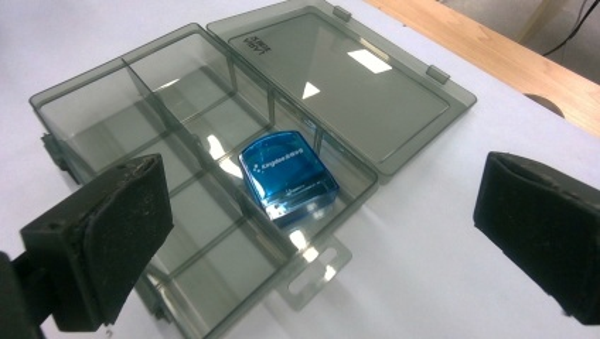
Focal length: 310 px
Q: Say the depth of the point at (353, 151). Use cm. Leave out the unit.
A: 19
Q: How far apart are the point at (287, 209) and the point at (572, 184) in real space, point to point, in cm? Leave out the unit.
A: 14
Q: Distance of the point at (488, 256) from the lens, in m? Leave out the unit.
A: 0.20
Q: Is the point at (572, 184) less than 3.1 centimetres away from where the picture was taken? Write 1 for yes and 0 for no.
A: 0
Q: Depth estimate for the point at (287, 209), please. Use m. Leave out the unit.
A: 0.19
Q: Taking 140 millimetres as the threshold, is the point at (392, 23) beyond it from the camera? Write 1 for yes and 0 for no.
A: 1
